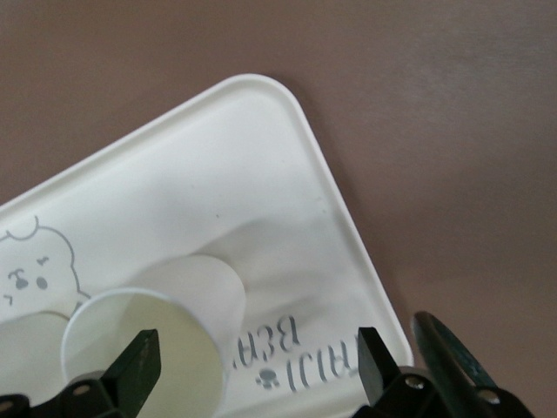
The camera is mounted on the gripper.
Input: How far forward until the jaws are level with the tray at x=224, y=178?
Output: approx. 2.2 inches
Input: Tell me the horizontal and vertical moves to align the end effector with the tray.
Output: 0.9 inches left and 2.9 inches up
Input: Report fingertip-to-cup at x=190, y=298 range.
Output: approx. 1.5 inches
